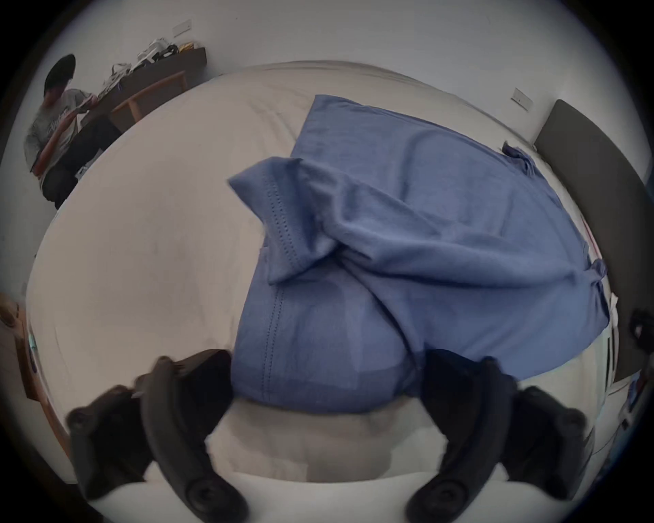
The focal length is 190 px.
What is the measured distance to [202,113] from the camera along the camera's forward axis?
235 mm

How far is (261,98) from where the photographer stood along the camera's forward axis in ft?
0.842

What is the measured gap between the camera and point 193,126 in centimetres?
20.5

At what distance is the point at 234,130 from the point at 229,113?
89mm

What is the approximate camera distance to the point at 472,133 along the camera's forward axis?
0.284m

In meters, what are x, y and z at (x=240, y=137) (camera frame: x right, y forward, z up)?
(-0.097, 0.175, 0.141)

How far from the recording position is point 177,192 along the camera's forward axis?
0.434ft

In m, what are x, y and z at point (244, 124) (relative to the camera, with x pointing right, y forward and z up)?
(-0.107, 0.194, 0.179)

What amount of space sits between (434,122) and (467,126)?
0.156 m

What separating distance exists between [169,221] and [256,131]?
0.143 m

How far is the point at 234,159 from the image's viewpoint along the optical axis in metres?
0.153

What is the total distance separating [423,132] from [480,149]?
0.461 ft

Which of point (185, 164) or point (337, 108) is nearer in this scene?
point (185, 164)

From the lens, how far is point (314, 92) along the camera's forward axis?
281 millimetres

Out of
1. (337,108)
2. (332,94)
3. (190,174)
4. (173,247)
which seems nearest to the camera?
(173,247)

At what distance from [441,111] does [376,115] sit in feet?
0.887

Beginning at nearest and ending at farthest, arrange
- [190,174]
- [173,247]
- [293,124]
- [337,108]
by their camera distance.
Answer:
[173,247]
[190,174]
[293,124]
[337,108]

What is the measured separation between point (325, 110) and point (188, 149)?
0.194m

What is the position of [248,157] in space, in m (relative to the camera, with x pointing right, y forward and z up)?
(-0.075, 0.156, 0.099)

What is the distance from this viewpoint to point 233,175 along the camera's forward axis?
14.3 cm

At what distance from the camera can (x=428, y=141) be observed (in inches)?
8.67

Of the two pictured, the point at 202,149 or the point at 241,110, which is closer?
the point at 202,149
